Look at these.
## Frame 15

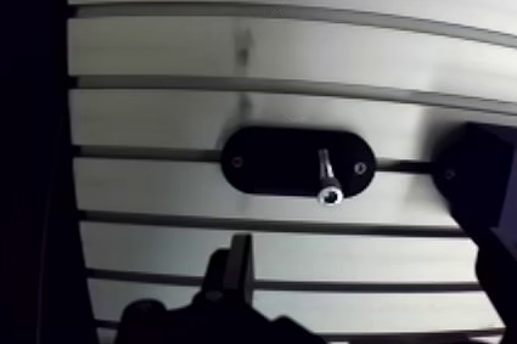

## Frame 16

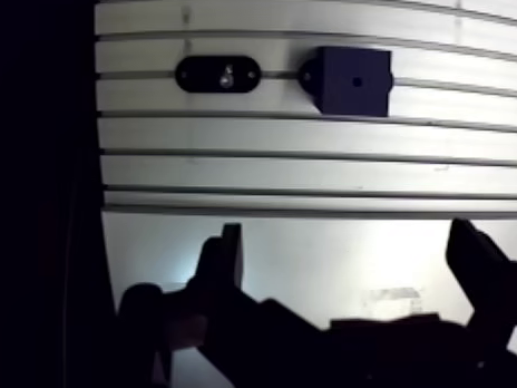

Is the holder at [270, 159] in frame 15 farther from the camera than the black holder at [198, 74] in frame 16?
no

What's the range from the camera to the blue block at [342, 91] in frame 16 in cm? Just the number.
44.9

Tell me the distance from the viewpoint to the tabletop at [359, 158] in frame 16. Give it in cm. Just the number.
54.7

